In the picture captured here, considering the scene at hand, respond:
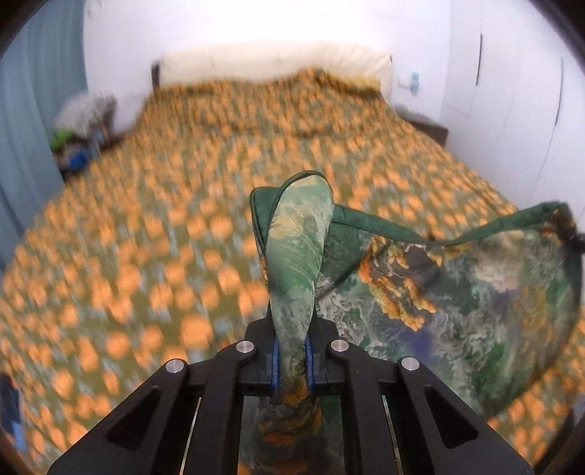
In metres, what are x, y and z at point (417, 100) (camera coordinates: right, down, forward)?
(1.063, -1.171, 1.482)

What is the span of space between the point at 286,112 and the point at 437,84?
59.19 inches

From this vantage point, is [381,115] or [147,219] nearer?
[147,219]

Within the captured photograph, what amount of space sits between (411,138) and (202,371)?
115.0cm

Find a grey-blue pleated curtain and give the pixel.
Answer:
[38, 89]

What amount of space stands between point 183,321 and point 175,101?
4.438 ft

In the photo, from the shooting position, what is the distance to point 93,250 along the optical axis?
0.366m

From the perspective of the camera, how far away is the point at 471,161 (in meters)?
1.321

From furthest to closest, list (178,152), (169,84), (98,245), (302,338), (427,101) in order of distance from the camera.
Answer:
(427,101) → (169,84) → (178,152) → (98,245) → (302,338)

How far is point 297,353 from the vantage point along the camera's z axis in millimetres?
76

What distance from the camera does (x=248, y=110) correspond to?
100.0cm

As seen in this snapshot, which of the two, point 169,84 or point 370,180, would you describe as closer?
point 370,180

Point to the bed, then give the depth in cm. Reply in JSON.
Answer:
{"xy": [161, 219], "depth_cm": 44.2}

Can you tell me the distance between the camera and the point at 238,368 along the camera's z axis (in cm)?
6.5

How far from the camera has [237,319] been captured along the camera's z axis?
11.46 inches

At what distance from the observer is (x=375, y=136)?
880 mm

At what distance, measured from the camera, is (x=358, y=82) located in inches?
43.45

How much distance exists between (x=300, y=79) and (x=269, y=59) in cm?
27.3

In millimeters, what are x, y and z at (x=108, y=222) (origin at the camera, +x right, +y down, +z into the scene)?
(-457, -41, 438)

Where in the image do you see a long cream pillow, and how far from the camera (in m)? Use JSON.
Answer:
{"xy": [273, 64], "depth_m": 1.135}
